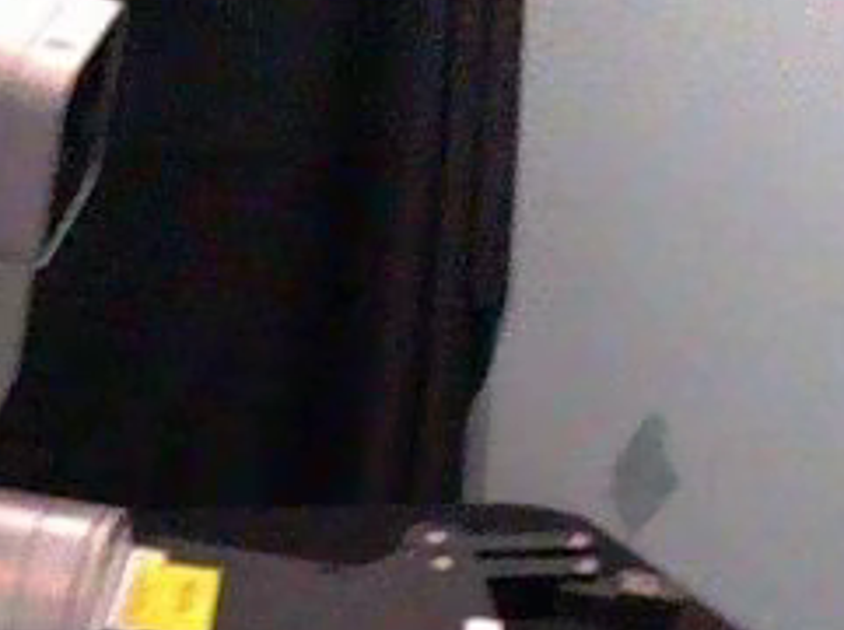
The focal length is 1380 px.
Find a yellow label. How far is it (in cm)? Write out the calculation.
Position in the image: (173, 596)
Opposite edges: (126, 588), (215, 608)
Span in the image = √((215 − 126)² + (608 − 588)²) = 91 px
Real span ≈ 2.3 cm
Distance from the camera = focal length × real span ÷ span in the image = 1380 × 2.3 ÷ 91 = 34.9 cm
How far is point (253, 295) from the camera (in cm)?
95.6
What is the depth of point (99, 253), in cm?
90.3
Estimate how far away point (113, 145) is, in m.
0.884
